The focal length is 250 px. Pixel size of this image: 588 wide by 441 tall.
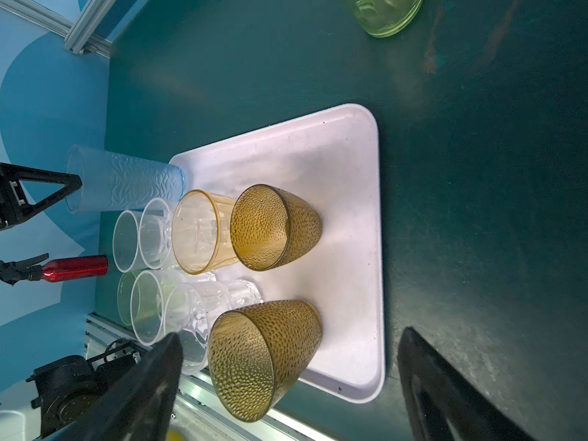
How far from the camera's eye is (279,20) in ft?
1.053

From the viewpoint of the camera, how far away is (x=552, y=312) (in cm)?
18.1

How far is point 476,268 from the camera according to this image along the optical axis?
20.4cm

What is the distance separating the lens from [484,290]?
201mm

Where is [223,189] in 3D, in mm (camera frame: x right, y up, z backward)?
(-108, 45, -370)

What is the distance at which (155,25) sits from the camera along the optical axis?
1.730ft

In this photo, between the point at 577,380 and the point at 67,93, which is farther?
the point at 67,93

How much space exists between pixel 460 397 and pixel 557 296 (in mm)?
179

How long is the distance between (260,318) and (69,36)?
0.874m

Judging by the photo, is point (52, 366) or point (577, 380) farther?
point (52, 366)

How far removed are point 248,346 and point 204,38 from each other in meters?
0.467

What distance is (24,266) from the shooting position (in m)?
0.479

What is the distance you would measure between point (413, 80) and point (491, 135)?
8.0 cm

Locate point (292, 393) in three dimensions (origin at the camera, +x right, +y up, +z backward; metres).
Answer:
(-0.002, -0.185, -0.301)

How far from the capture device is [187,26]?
1.473ft

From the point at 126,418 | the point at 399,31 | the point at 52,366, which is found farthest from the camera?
the point at 52,366

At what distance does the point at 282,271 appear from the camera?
30.7 cm

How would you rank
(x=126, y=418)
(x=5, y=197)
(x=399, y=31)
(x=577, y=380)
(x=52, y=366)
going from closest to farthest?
(x=126, y=418) < (x=577, y=380) < (x=399, y=31) < (x=5, y=197) < (x=52, y=366)

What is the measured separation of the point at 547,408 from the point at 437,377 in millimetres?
187

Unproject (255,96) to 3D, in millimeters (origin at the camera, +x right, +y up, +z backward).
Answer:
(-55, 167, -341)

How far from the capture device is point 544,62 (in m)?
0.181

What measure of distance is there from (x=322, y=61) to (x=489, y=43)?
0.157 m

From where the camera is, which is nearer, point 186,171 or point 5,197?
point 5,197
